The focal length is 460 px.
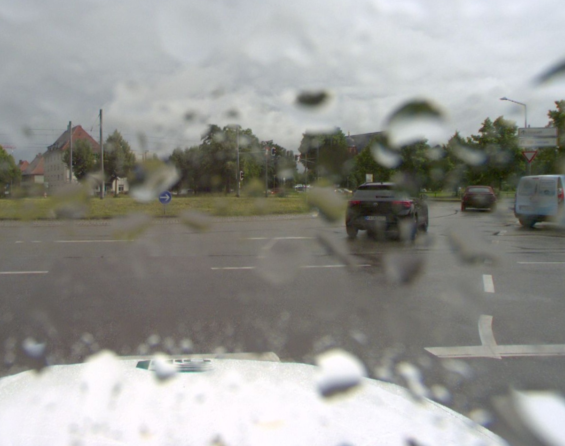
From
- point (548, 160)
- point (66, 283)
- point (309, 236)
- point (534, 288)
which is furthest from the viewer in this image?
point (548, 160)

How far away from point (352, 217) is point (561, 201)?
7.98 meters

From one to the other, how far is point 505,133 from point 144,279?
56759 mm

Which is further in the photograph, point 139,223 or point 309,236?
point 139,223

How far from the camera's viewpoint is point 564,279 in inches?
345

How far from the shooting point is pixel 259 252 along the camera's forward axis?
10699 millimetres

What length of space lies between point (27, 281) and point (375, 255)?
7.09 m

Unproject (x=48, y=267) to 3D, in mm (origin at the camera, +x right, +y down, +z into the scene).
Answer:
(-4228, 845, 7584)

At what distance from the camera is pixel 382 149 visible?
76.6 metres

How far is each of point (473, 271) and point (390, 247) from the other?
3.61m

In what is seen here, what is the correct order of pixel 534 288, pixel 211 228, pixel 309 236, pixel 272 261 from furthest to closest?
pixel 211 228, pixel 309 236, pixel 272 261, pixel 534 288

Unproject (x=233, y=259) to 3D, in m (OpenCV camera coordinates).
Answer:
(-1.05, 0.73, 9.25)

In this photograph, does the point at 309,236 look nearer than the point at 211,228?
Yes

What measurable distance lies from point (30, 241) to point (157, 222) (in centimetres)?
623

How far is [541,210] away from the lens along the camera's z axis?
1784 centimetres

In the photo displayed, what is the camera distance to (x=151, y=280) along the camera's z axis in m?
7.04

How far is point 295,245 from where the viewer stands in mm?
11618

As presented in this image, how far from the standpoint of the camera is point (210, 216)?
62.5ft

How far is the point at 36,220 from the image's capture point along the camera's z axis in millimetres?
16366

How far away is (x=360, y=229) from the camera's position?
13.0 m

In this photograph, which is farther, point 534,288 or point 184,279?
point 534,288

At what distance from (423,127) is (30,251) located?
202ft

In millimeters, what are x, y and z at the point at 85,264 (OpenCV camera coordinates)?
(-3808, 825, 8273)
